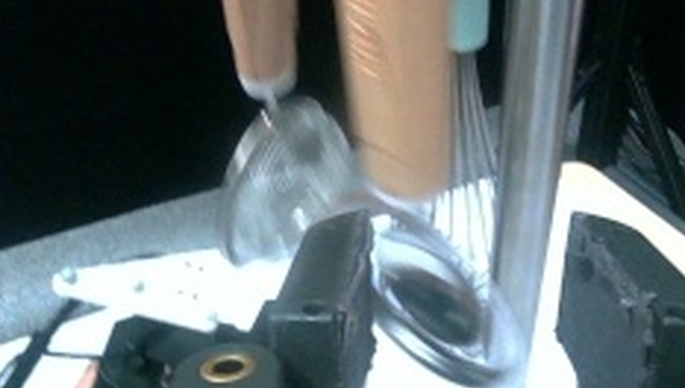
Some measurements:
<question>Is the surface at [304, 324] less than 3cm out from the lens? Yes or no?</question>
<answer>No</answer>
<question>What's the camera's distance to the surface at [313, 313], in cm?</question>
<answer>7.4cm, roughly.</answer>
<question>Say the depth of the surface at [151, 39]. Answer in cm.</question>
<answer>Approximately 123.3cm.</answer>
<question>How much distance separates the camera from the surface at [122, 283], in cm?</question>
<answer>The depth is 29.6cm.</answer>
